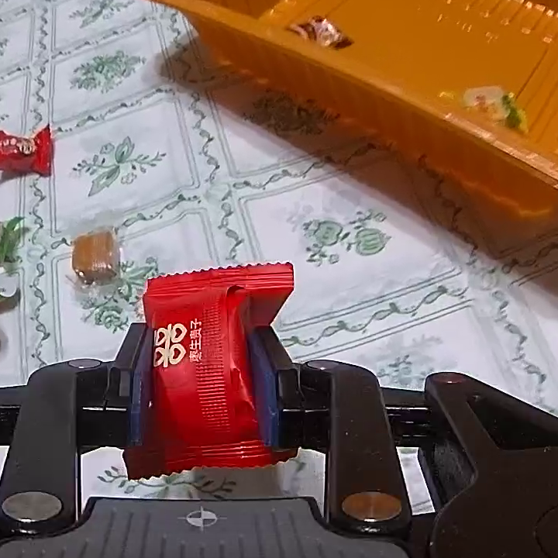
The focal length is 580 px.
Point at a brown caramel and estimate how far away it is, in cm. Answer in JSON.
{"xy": [96, 258], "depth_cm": 27.3}
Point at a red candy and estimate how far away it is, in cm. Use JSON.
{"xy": [21, 151], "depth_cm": 32.7}
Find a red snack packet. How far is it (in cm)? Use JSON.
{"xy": [207, 363], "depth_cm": 12.3}
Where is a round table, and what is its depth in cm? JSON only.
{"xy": [397, 254], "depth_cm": 24.6}
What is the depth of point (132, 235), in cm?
29.0
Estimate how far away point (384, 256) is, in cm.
24.7
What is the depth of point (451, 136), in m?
0.229
